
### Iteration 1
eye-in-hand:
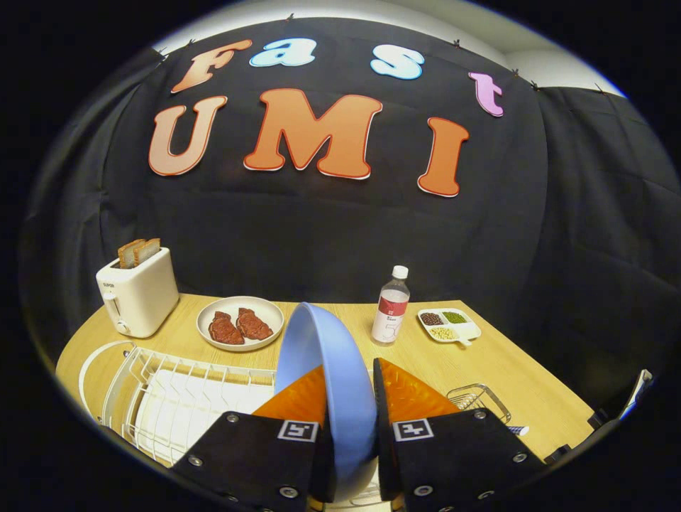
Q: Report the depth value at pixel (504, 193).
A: approx. 656 mm
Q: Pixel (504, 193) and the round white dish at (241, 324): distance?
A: approx. 927 mm
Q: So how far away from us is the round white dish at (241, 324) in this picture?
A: approx. 442 mm

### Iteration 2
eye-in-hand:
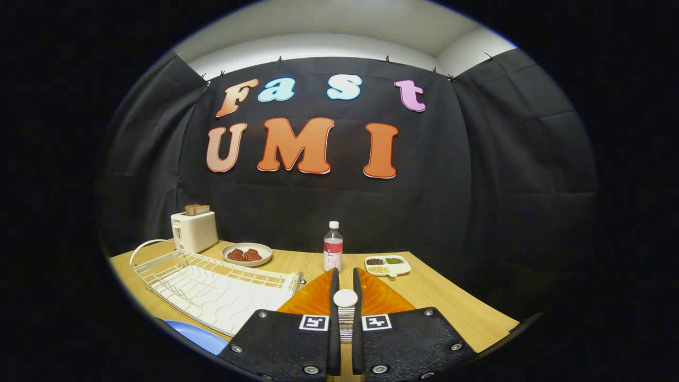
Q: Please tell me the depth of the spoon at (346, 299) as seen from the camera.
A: approx. 81 mm
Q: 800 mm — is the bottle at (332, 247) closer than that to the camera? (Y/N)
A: Y
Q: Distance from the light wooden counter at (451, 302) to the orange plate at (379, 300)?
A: approx. 382 mm
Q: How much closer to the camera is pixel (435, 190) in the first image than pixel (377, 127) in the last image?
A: 117 mm

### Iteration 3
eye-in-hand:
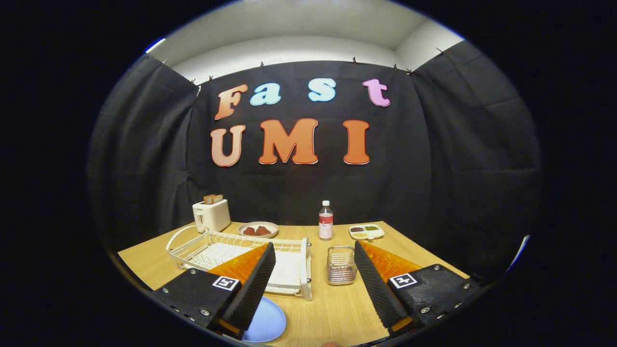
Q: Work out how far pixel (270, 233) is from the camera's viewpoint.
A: approx. 666 mm
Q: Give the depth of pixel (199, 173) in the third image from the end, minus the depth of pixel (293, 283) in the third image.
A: 214 mm
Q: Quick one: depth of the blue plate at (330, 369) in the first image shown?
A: approx. 96 mm
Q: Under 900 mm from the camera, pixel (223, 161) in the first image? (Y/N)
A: Y
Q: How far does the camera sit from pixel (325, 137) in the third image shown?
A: approx. 856 mm
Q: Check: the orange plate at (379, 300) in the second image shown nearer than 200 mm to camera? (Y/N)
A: Y
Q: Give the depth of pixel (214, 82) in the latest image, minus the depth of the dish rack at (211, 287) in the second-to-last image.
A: 595 mm
